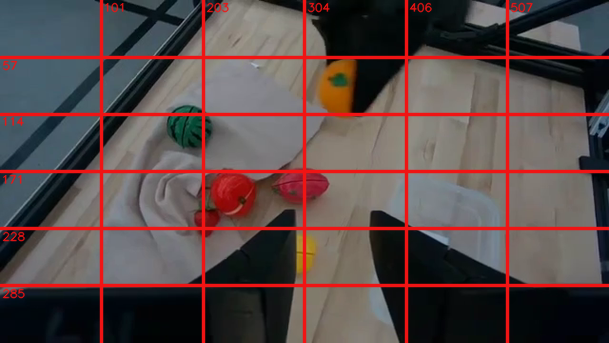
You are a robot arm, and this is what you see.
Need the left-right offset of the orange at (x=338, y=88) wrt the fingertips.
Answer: right: 1.5 cm
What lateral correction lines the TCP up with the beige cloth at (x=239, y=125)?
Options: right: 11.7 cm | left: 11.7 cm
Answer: left: 11.7 cm
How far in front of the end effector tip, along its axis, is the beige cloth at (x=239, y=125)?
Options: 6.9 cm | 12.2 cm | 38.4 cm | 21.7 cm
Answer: 38.4 cm
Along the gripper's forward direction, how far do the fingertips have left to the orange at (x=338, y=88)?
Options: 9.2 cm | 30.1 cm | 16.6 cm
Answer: 16.6 cm
